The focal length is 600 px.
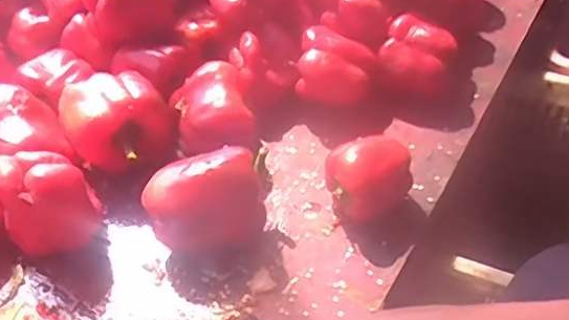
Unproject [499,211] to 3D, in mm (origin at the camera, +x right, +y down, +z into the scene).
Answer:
(308, 74, 866)

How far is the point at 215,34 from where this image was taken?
2.208 feet

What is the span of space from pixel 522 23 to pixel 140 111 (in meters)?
0.520

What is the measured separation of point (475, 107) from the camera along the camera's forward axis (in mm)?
663

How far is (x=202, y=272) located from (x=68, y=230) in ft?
0.410

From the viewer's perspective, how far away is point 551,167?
2.754 ft

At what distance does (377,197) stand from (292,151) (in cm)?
13.9

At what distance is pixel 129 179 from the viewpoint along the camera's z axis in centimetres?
59.7

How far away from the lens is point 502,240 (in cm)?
86.0

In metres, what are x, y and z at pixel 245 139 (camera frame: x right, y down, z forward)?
(-0.038, -0.021, 0.583)

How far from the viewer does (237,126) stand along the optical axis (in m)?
0.577

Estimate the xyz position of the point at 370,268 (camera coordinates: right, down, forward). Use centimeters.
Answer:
(7.5, 9.5, 52.8)

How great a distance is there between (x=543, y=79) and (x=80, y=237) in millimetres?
613

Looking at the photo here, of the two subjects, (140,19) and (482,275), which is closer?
(482,275)

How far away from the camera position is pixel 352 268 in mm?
528

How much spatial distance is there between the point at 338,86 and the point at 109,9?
25.9 centimetres

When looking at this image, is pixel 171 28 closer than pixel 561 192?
Yes

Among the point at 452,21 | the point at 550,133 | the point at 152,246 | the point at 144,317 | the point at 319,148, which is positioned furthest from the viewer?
the point at 550,133

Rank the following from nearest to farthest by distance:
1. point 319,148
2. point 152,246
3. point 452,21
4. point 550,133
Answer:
point 152,246 → point 319,148 → point 452,21 → point 550,133

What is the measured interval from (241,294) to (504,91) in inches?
19.70

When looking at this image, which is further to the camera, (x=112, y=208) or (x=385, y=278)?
(x=112, y=208)

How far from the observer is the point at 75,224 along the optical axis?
528 mm

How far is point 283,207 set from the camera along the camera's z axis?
0.579m
